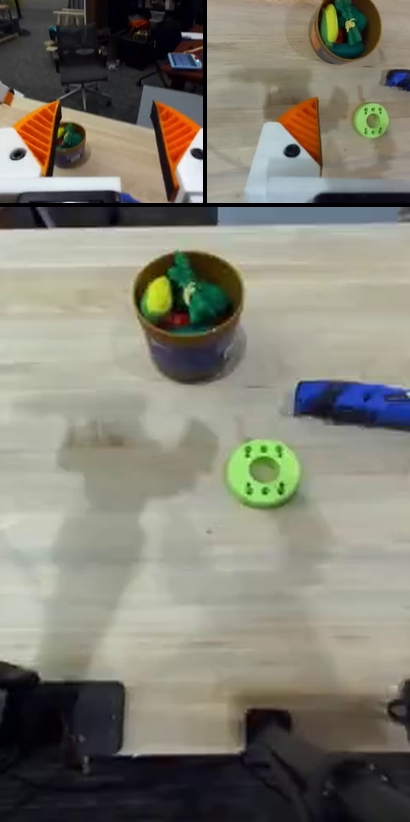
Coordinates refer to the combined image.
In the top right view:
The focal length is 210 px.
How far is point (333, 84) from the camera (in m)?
0.518
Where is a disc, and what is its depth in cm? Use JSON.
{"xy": [372, 120], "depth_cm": 54.0}
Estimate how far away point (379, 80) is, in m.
0.548
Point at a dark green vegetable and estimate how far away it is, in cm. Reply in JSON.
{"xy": [352, 30], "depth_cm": 42.3}
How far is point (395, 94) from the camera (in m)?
0.562
